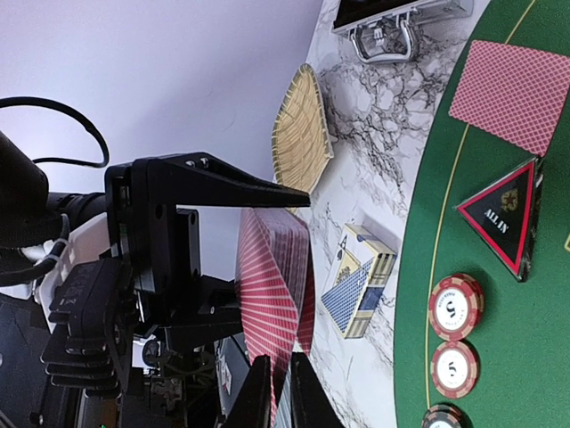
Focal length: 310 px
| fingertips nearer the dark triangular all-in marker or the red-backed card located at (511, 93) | The dark triangular all-in marker |
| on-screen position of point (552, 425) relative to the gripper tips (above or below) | Below |
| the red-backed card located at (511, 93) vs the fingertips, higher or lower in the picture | Higher |
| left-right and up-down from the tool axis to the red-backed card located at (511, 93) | 14.6 cm right, 9.2 cm up |
